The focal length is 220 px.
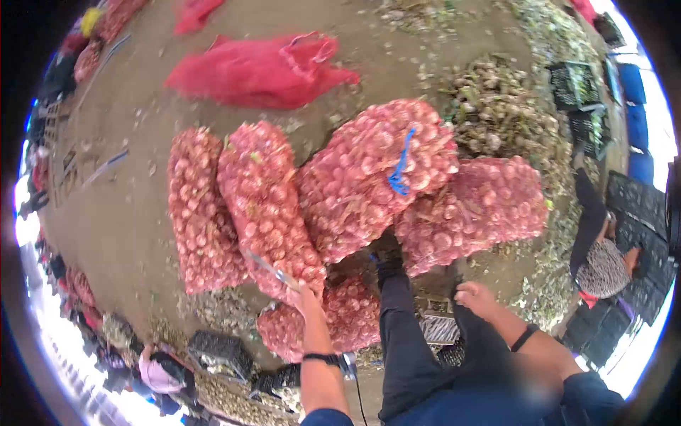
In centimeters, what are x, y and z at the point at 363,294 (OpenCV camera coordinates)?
(5.9, 39.4, 96.4)

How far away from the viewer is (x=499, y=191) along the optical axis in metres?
0.654

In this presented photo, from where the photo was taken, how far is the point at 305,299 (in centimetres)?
53.5

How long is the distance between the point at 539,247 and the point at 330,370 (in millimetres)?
1559

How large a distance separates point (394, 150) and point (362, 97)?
1.121 feet

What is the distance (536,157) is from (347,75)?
89.7cm

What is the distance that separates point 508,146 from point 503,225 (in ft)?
1.140

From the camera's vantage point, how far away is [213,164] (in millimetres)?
715

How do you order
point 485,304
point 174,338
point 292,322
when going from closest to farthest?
point 485,304 < point 292,322 < point 174,338

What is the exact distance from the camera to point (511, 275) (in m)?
1.152

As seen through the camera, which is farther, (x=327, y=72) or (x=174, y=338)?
(x=174, y=338)

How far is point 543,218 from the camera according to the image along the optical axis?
694 mm

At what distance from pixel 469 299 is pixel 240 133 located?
2.813ft

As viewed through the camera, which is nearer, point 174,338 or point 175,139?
point 175,139

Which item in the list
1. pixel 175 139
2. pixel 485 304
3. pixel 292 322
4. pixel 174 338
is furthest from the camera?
pixel 174 338

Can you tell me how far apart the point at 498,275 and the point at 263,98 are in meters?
1.619

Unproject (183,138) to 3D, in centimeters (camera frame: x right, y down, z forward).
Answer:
(-66.3, -28.0, 64.5)

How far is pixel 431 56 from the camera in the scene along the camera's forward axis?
0.752 m

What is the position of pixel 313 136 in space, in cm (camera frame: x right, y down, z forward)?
(-16.0, -31.2, 88.3)

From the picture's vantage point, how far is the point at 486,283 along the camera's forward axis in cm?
112.5

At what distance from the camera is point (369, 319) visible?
2.939 ft

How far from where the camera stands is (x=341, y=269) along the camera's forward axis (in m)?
1.051
